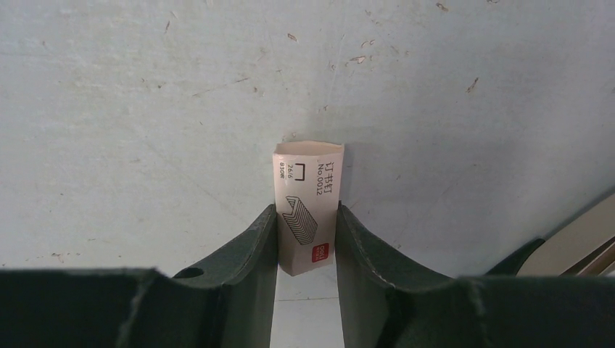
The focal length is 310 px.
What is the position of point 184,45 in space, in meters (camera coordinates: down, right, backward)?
(-0.050, -0.048, -0.120)

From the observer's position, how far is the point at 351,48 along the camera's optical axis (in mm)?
128

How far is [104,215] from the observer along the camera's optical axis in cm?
14.2

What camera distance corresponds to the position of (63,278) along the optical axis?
0.03 meters

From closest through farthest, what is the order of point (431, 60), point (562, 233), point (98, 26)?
point (98, 26) < point (431, 60) < point (562, 233)

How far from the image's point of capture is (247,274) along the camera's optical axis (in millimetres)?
71

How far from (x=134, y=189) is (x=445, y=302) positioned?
14.0 centimetres

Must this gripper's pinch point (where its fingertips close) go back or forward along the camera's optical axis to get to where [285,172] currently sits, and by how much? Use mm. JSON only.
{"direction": "back", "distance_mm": 28}

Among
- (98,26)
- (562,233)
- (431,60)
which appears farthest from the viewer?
(562,233)

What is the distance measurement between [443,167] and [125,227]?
156 millimetres

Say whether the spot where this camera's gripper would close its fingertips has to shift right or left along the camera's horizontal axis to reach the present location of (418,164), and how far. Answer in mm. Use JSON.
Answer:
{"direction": "right", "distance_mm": 55}

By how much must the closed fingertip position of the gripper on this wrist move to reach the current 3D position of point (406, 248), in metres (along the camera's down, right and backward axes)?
(0.024, 0.055, -0.023)

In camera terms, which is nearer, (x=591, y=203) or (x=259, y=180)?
(x=259, y=180)

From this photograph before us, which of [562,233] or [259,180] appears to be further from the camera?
[562,233]

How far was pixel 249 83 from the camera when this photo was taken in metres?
0.13

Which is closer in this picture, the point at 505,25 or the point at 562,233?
the point at 505,25

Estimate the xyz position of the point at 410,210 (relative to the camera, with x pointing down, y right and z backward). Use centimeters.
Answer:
(1.9, 5.2, -16.3)

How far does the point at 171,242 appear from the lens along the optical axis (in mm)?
152

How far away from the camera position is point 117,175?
135 mm

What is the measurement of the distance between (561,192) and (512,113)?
0.204 feet

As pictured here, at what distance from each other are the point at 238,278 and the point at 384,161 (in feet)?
0.34

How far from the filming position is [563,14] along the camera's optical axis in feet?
0.44

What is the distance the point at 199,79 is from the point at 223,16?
0.03 metres

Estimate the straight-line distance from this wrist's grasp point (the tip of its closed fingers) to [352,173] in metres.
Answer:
0.03

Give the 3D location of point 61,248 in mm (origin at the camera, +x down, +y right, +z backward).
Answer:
(35, -117, -145)

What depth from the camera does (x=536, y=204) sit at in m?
0.17

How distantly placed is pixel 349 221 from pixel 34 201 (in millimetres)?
136
